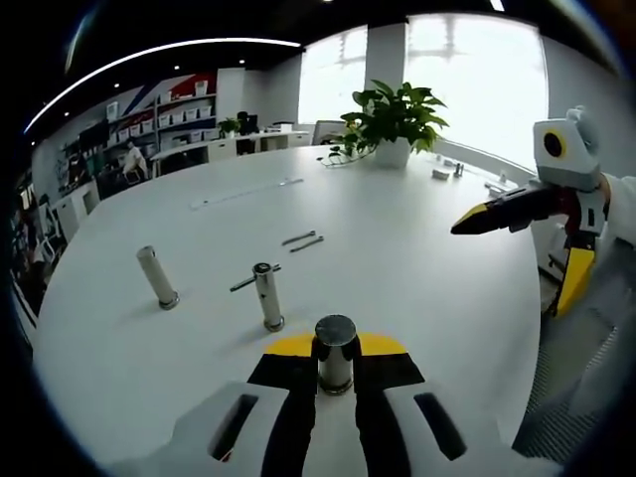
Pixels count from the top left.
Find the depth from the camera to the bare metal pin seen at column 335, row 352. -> about 0.095 m
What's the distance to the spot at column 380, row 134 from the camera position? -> about 0.658 m
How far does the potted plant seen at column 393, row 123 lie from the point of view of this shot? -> about 0.645 m
